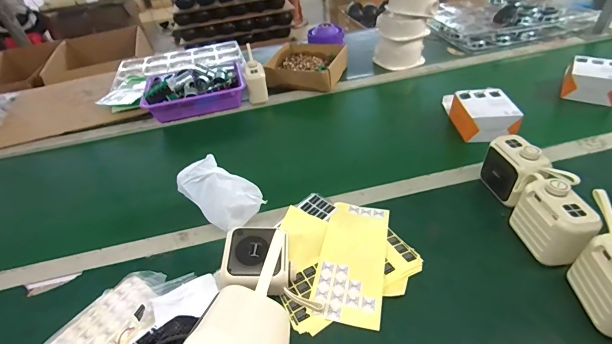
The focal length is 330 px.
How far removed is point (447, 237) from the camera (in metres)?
0.53

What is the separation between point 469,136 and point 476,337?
16.66 inches

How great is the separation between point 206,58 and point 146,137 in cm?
47.4

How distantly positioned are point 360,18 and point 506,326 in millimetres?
1656

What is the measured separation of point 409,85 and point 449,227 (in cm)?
67.3

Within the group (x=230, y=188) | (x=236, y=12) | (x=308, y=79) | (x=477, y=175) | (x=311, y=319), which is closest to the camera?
(x=311, y=319)

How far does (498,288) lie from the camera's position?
1.497ft

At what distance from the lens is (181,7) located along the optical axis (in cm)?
227.6

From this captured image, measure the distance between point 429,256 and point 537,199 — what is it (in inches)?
6.52

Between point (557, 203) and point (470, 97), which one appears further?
point (470, 97)

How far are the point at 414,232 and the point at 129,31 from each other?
1967 millimetres

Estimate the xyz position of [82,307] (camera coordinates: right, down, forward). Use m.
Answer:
(-0.332, 0.200, 0.474)

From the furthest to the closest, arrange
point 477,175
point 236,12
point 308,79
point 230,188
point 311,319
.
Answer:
point 236,12 > point 308,79 > point 477,175 > point 230,188 > point 311,319

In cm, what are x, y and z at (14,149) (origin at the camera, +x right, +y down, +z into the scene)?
(-79.9, -6.1, 85.3)

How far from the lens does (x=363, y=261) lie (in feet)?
1.63

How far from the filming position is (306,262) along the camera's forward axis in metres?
0.50

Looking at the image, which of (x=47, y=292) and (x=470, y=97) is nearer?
(x=47, y=292)

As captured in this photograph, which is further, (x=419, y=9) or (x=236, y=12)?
(x=236, y=12)

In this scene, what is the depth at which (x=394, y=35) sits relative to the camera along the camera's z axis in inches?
36.97

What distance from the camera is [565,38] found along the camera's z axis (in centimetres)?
107.1

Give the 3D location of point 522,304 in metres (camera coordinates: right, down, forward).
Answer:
(0.275, 0.167, 0.437)

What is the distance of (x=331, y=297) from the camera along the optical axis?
458mm

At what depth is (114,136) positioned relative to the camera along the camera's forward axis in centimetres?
87.2
